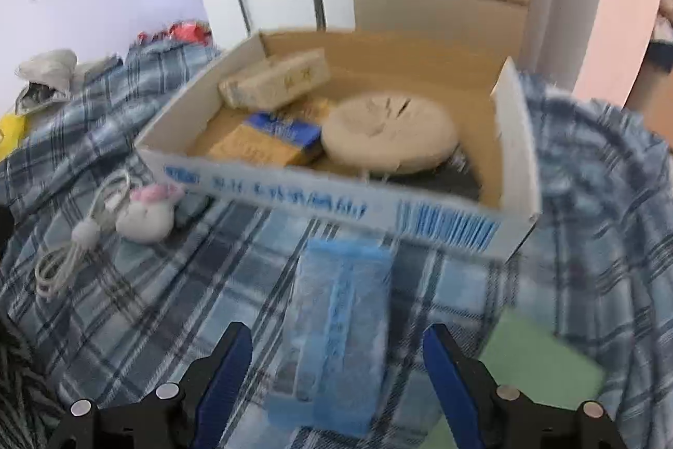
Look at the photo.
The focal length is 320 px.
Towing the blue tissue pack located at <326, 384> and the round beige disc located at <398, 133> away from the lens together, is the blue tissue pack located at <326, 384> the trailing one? yes
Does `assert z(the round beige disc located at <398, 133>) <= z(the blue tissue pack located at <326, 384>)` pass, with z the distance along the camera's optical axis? no
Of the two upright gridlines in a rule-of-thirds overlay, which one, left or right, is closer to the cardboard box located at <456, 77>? right
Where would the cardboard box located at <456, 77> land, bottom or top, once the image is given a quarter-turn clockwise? bottom
